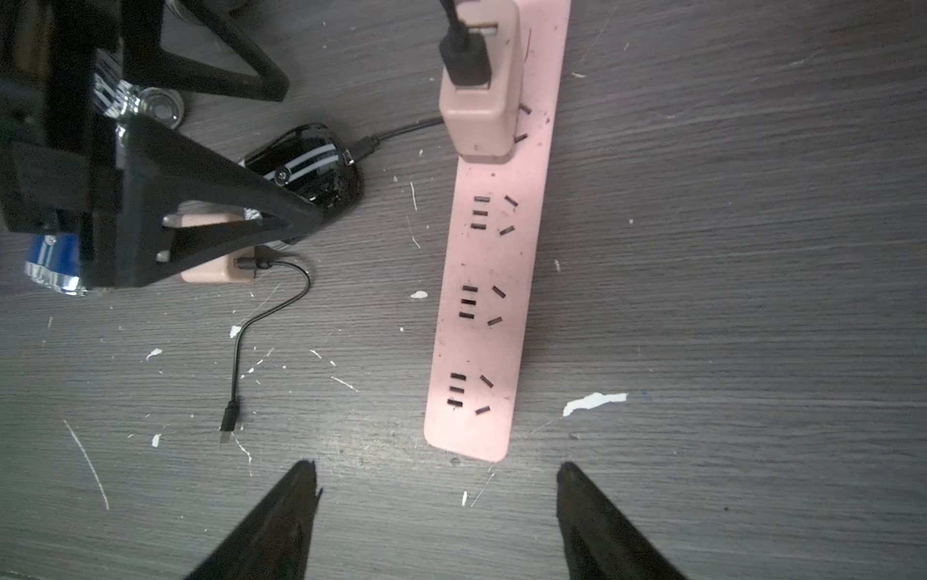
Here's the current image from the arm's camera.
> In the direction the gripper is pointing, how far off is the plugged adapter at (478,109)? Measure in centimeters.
7.5 cm from the fingertips.
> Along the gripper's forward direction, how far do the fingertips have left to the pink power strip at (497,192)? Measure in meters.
0.103 m along the approach axis.
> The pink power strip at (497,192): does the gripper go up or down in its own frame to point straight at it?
The gripper should go up.
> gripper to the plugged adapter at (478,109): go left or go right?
Looks like right.
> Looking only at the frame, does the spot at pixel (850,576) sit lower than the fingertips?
Yes.
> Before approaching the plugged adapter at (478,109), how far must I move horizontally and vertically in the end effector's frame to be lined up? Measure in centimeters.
You'd move 1.0 cm right and 9.1 cm up.
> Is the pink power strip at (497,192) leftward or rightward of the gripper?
The answer is right.
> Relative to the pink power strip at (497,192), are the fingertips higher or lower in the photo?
The fingertips are lower in the photo.
